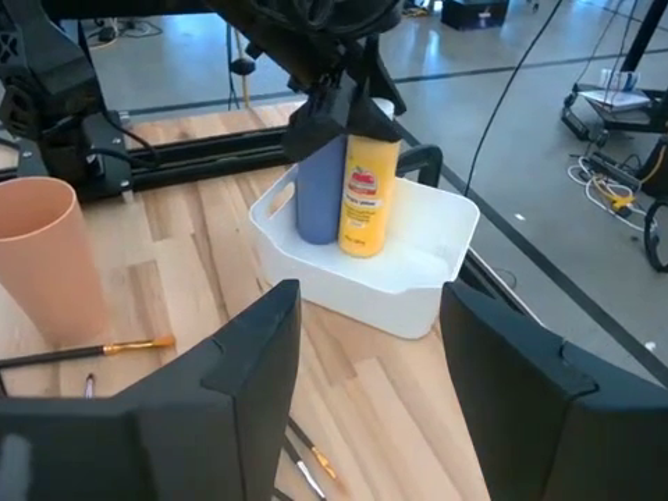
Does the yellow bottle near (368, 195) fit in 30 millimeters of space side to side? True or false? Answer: false
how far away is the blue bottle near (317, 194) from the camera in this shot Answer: 442 millimeters
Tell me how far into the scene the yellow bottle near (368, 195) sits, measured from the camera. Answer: 427 millimeters
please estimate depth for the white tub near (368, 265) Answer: 486 millimeters
